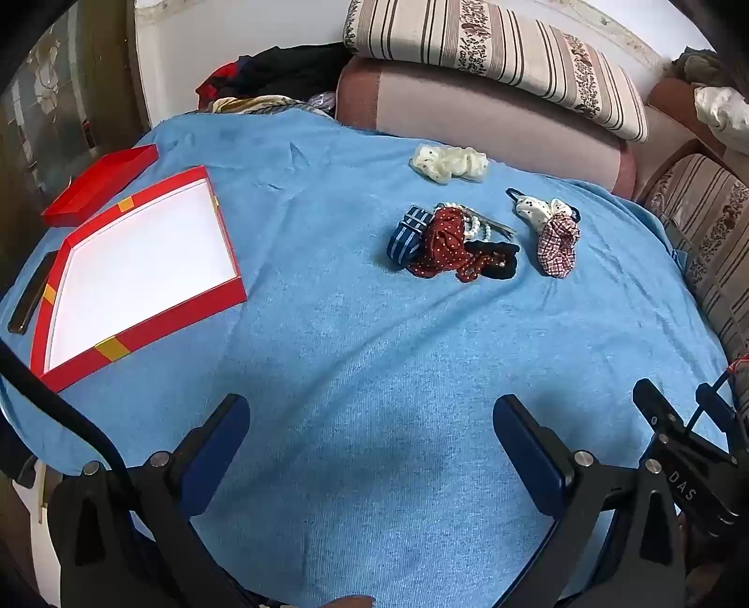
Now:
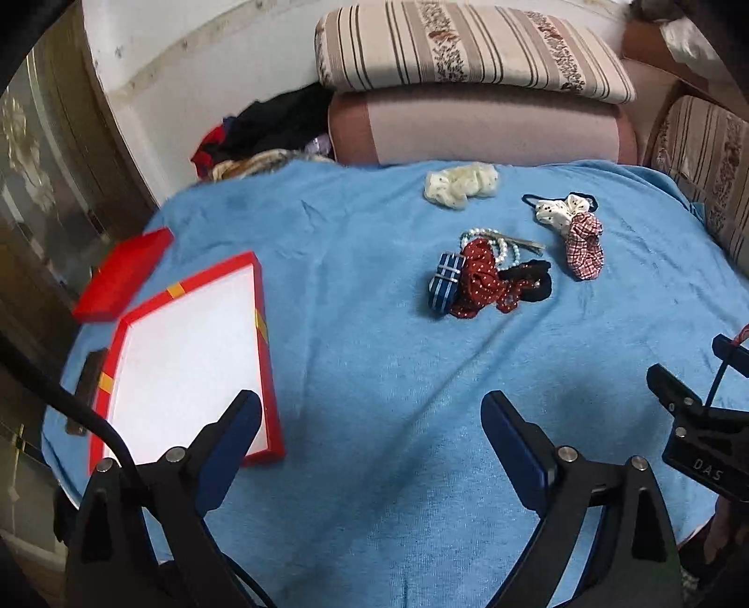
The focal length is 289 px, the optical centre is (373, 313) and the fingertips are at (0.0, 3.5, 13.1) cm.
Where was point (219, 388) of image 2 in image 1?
[163, 291]
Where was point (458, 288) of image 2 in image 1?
[421, 242]
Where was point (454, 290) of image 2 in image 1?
[415, 241]
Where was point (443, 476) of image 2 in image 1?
[366, 425]
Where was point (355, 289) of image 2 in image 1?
[319, 228]
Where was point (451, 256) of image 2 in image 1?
[421, 210]
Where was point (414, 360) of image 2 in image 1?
[360, 303]
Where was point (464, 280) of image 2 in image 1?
[428, 236]
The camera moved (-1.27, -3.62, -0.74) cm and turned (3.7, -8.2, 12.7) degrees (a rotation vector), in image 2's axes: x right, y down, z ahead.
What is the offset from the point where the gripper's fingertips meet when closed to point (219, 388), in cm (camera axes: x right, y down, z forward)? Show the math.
In image 1: (163, 291)
Lens distortion: too large to triangulate
Depth by eye ≈ 25.1 cm
Right of the camera ≈ -15.2 cm
Down from the camera ≈ 7.5 cm
From the fingertips = (right, down, depth) − fingertips = (-15.2, 7.5, 25.1) − (0.0, 3.5, 13.1) = (-15.2, 4.0, 12.0) cm
Between the fingers? no
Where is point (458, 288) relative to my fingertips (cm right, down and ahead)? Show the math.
In image 1: (421, 242)
Lens distortion: small
Without the rotation = (421, 242) rotated by (-3.7, 8.2, -12.7) degrees = (448, 246)
Parallax in y = 246 − 288 = -42 px
Pixels from centre = 246 − 313 = -67 px
Depth = (focal length × move down − pixels from centre × move ahead) / parallax = (289 × (-3.62) − (-67) × (-0.74)) / (-42) = (-1046.18 − 49.58) / (-42) = -1095.76 / (-42) = 26.1 cm
Right of the camera ≈ 8.1 cm
Down from the camera ≈ -2.4 cm
From the fingertips = (right, down, depth) − fingertips = (8.1, -2.4, 26.1) − (0.0, 3.5, 13.1) = (8.1, -5.9, 13.0) cm
Between the fingers? no
